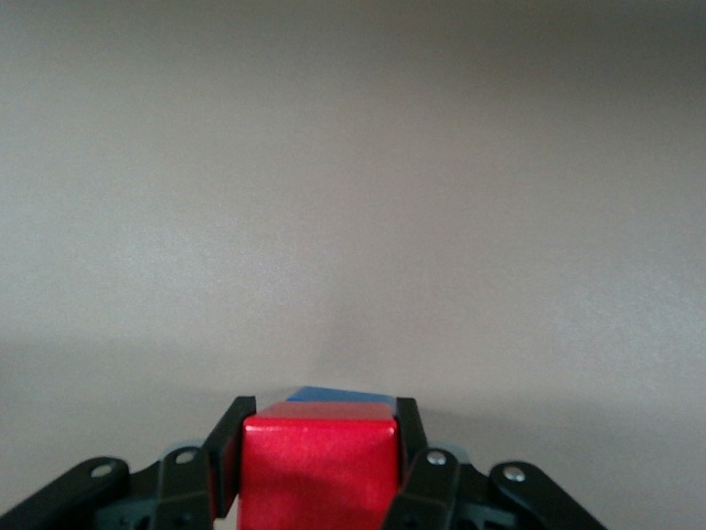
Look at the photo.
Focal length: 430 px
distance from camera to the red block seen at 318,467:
13.2 centimetres
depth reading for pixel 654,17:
25.2 centimetres
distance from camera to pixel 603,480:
21.5 centimetres
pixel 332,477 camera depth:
13.2 centimetres
